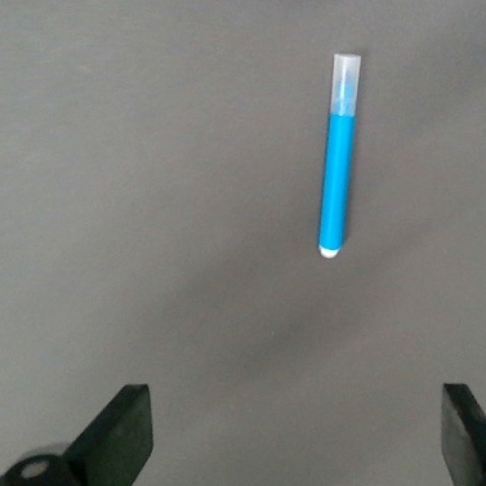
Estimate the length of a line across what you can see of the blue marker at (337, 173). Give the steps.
Physical size ~ 13.1 cm
Opposite edges: (330, 257), (347, 54)
Size in the image = sqrt((347 - 330)**2 + (257 - 54)**2) = 204 px
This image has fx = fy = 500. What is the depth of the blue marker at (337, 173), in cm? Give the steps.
Distance from the camera = focal length * physical size / size in the image = 500 * 13.1 / 204 = 32.1 cm
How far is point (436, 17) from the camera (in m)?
0.292
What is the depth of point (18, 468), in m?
0.104
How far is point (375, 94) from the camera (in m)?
0.309
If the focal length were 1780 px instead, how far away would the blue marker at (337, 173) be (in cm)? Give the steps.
Distance from the camera = focal length * physical size / size in the image = 1780 * 13.1 / 204 = 114.3 cm
